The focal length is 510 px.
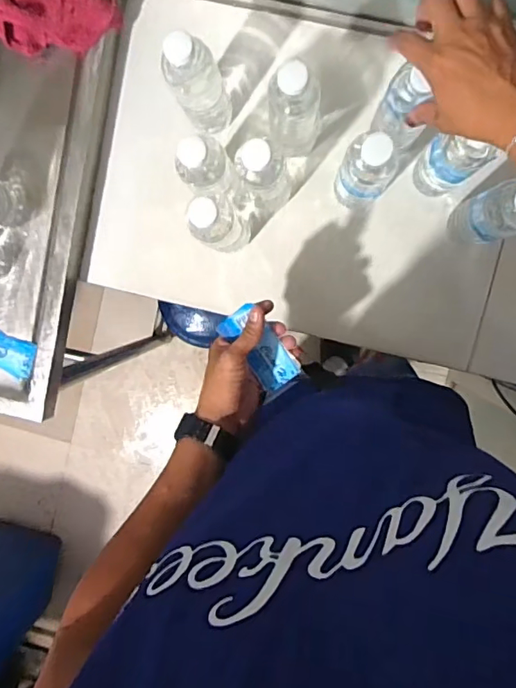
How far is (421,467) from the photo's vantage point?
422 millimetres

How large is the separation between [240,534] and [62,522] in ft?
4.771

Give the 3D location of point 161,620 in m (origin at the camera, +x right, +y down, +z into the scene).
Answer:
(-0.059, 0.169, 0.312)

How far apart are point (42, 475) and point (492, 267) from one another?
1460mm

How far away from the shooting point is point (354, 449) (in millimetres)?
464

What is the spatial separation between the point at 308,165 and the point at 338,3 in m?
0.198

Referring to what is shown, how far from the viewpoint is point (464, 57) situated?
0.430 meters

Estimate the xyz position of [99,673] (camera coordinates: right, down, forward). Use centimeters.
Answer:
(-9.1, 18.9, 29.3)

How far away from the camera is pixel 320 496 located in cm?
40.7

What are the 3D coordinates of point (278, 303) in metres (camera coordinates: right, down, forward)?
(0.029, -0.059, 0.734)

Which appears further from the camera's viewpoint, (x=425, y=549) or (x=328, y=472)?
(x=328, y=472)

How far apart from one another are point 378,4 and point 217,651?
0.713 m

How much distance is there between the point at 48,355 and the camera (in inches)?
28.39

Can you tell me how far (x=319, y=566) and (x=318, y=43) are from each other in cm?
66.1

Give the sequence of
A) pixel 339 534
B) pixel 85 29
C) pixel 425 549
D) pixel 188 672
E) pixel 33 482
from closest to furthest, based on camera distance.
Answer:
pixel 188 672 < pixel 425 549 < pixel 339 534 < pixel 85 29 < pixel 33 482

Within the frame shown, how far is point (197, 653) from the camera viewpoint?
0.282m

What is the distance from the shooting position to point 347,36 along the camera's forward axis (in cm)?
68.9

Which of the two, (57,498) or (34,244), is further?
(57,498)

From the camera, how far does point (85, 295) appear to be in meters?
1.496

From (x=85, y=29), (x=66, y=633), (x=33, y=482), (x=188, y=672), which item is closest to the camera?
(x=188, y=672)

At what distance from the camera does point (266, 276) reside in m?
0.736

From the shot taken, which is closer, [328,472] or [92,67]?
[328,472]

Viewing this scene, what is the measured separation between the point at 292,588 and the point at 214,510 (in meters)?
0.115
